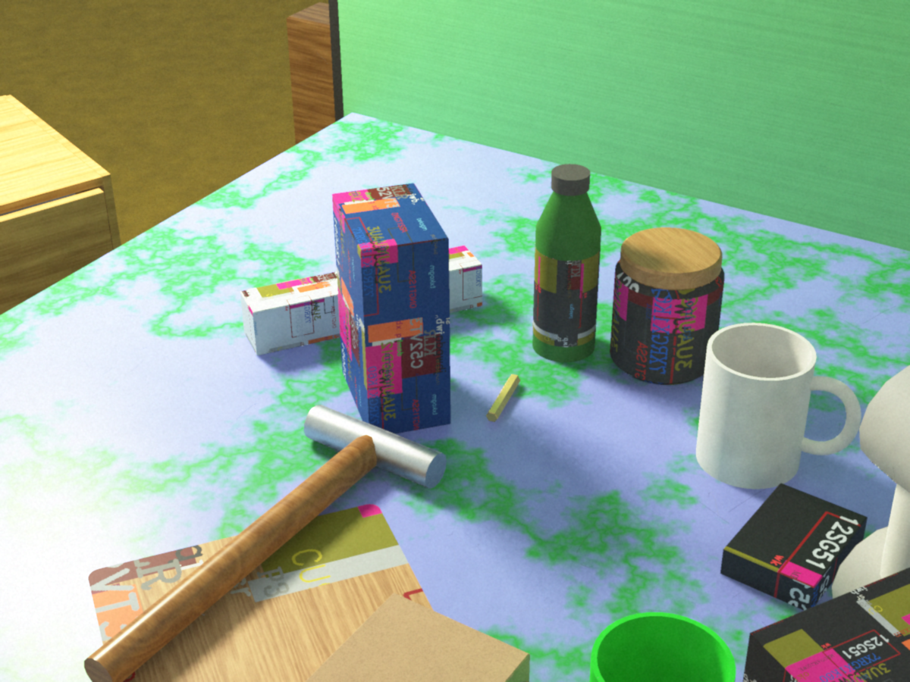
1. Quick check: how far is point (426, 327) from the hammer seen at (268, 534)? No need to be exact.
~19 centimetres.
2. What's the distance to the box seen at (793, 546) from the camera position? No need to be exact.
~90 centimetres.
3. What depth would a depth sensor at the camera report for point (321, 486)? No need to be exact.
~95 centimetres.
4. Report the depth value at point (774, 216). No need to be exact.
~134 centimetres.
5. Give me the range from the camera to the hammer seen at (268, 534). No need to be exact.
~91 centimetres.
